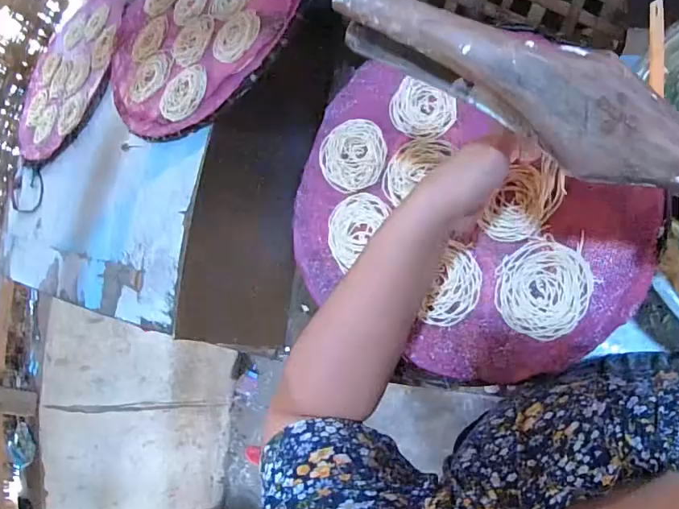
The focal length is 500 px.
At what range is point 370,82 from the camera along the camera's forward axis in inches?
20.04

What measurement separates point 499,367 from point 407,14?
28.2cm

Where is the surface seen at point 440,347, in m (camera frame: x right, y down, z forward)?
(0.085, 0.082, 0.420)

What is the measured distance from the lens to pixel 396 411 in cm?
135.7

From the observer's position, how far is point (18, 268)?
0.748 m

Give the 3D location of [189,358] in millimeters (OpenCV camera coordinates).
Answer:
(-478, 327, 1483)

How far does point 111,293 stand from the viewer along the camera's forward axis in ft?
1.990

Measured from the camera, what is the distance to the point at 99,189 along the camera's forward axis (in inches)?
26.25

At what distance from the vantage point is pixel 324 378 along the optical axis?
34.9 cm

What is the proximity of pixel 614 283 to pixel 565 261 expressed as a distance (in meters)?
0.046

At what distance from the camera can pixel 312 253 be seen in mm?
503

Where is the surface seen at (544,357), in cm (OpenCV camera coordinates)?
(16.1, 8.7, 36.9)

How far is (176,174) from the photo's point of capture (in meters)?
0.580

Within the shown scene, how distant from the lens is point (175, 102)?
1.936 ft

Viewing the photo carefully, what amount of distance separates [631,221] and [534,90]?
207 millimetres

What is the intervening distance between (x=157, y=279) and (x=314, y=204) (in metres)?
0.220
